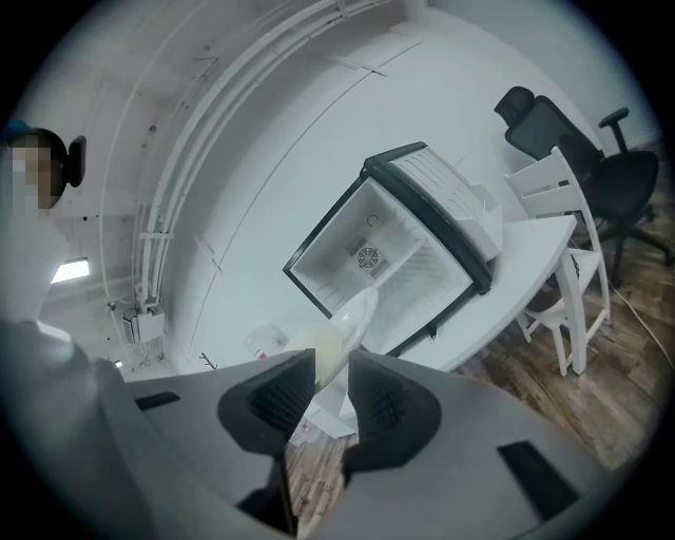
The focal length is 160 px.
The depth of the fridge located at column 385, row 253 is 621 millimeters.
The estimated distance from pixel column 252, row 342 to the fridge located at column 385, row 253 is 1284 millimeters.
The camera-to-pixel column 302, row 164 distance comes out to 1140 millimeters.
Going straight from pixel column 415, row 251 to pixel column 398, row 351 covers 318 millimeters.
